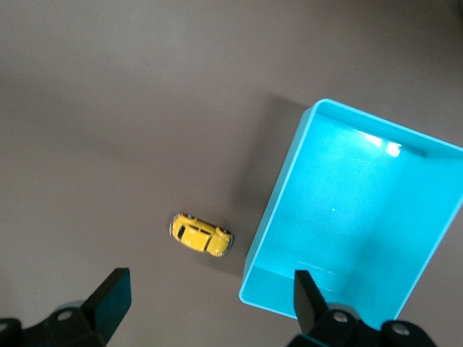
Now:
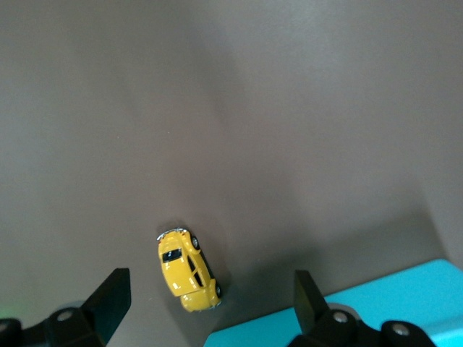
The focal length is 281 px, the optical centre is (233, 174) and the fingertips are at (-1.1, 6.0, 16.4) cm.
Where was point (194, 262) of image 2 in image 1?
[196, 225]
